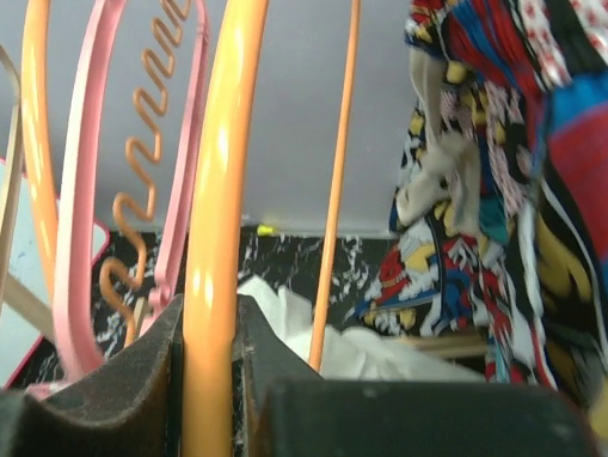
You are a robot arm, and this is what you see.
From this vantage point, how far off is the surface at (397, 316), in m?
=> roughly 0.579 meters
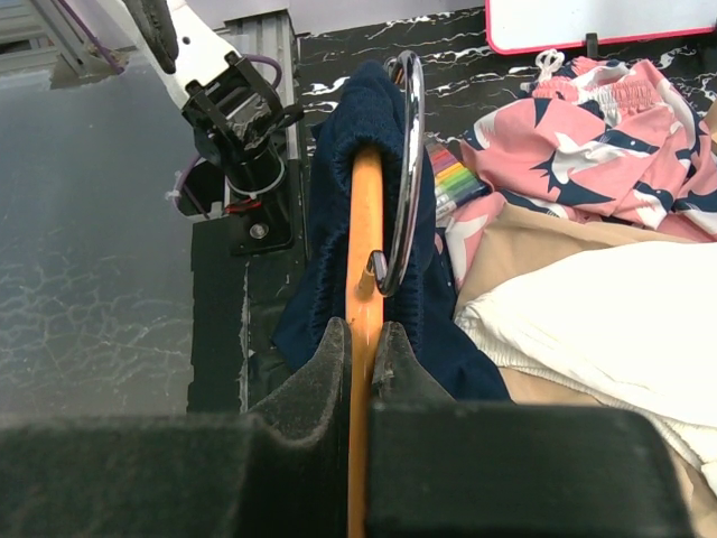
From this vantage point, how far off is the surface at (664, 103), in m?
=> roughly 0.456 meters
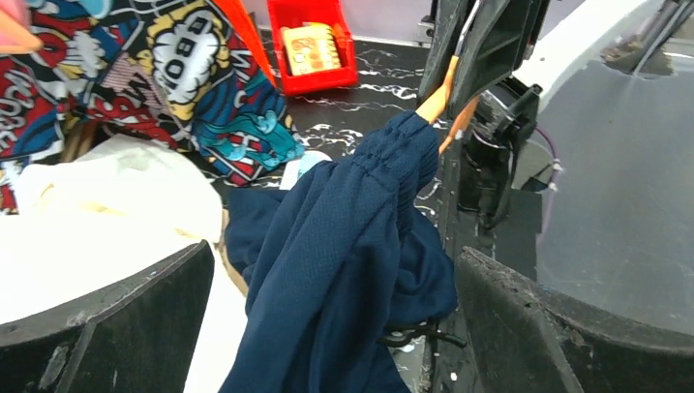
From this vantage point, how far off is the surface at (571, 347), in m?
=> roughly 0.076 meters
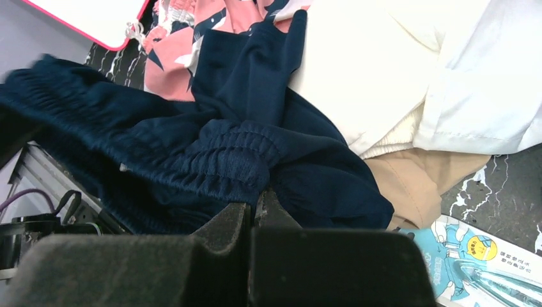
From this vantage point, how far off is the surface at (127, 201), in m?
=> roughly 0.220 meters
